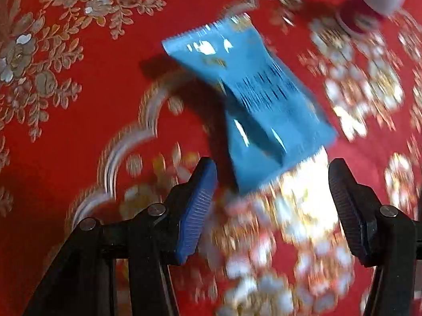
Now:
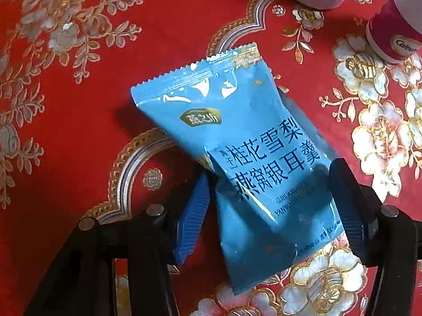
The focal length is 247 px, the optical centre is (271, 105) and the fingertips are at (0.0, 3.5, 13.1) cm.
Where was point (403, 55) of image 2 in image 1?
[364, 30]
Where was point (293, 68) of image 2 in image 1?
[279, 36]
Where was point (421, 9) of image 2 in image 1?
out of view
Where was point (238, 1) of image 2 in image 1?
out of view
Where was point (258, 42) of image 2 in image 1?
[251, 16]
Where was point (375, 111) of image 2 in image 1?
[343, 71]
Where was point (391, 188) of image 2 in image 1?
[357, 128]
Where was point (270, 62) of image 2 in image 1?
[261, 31]
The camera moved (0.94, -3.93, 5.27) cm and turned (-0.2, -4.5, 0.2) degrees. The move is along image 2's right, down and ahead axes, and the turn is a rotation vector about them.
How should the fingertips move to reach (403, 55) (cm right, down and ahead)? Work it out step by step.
Match in image 1: (364, 30)
Lens distortion: large, but it has little effect on this depth
Corrected for the turn = (364, 30) rotated by (0.2, 4.5, -0.2) degrees = (387, 26)
Parallax in y = 26 − 55 = -29 px
Pixels from centre = 26 − 105 = -79 px
Depth = (focal length × move down − pixels from centre × move ahead) / parallax = (247 × (-3.93) − (-79) × 5.27) / (-29) = (-970.71 − (-416.33)) / (-29) = -554.38 / (-29) = 19.1 cm
Right of the camera ≈ 11.5 cm
Down from the camera ≈ -4.4 cm
Offset = (right, down, depth) − fingertips = (11.5, -4.4, 19.1) − (0.0, 3.5, 13.1) = (11.5, -7.9, 6.0) cm
Would closing now pinch that exact spot? no
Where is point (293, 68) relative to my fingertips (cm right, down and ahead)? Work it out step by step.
Match in image 1: (279, 36)
Lens distortion: too large to triangulate
Depth ≈ 16.8 cm
Right of the camera = (x − centre x) × depth / focal length = (293 − 271) × 16.8 / 247 = 1.5 cm
Down from the camera = (y − centre y) × depth / focal length = (68 − 105) × 16.8 / 247 = -2.5 cm
Offset = (right, down, depth) − fingertips = (1.5, -2.5, 16.8) − (0.0, 3.5, 13.1) = (1.5, -6.0, 3.7) cm
Would closing now pinch that exact spot? no
